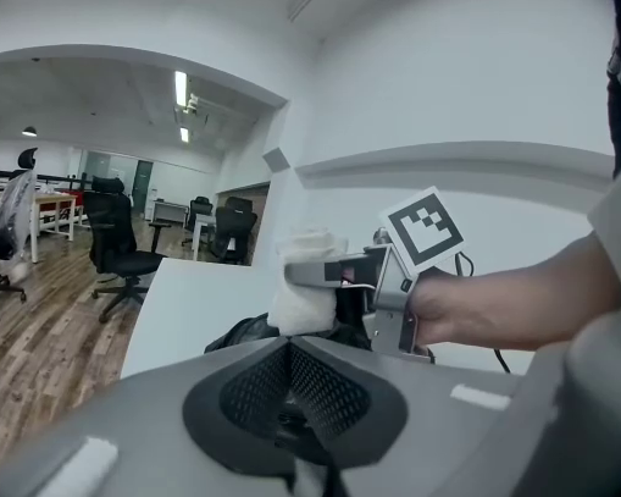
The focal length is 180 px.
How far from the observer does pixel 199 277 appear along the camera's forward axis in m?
0.563

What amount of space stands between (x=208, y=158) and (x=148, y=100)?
2355 millimetres

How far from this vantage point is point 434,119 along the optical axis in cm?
65.1

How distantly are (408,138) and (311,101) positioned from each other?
3.977ft

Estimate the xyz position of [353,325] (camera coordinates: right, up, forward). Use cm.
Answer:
(5.5, -9.7, 22.3)

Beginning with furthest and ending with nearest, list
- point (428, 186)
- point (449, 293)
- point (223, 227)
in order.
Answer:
point (223, 227), point (428, 186), point (449, 293)

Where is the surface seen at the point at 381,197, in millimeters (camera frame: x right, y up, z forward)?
(418, 300, 1044)

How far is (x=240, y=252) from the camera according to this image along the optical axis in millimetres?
2302

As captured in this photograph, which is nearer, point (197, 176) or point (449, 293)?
point (449, 293)

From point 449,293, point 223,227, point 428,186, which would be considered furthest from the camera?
point 223,227

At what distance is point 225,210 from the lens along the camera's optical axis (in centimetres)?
202.2

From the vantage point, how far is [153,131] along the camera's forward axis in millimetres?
3628

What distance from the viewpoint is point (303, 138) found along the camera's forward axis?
152.3 centimetres

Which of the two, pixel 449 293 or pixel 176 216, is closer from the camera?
pixel 449 293

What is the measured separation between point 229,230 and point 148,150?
467.7 centimetres

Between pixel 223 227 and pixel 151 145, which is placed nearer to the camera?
pixel 223 227

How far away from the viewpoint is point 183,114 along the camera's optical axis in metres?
2.824

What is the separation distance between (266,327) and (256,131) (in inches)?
145.25

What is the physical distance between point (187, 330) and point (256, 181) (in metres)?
2.501

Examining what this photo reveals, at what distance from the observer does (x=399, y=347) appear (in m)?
0.163

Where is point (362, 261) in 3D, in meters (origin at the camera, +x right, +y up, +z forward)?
(0.051, -0.013, 0.179)

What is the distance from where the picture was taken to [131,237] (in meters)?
1.279

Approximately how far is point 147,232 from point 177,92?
318.1 cm
